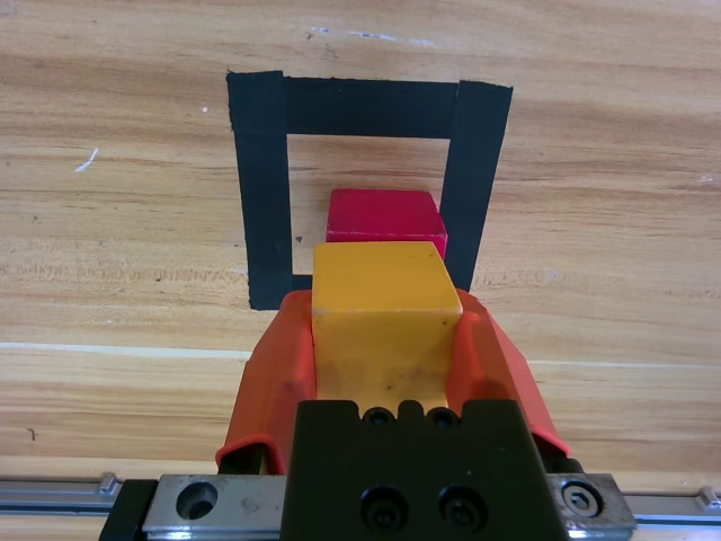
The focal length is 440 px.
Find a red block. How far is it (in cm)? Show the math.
Position in the image: (362, 214)
Opposite edges: (328, 209), (442, 225)
Span in the image = sqrt((442 - 328)^2 + (225 - 209)^2) = 115 px
Real span ≈ 4.1 cm
Depth = focal length * real span / span in the image = 440 * 4.1 / 115 = 15.7 cm
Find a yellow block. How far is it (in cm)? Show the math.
Position in the image: (386, 304)
Opposite edges: (312, 329), (454, 327)
Span in the image = sqrt((454 - 312)^2 + (329 - 327)^2) = 142 px
Real span ≈ 3.8 cm
Depth = focal length * real span / span in the image = 440 * 3.8 / 142 = 11.8 cm
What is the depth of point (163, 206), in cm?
18.2
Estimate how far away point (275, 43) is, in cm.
15.0
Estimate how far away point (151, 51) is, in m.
0.15
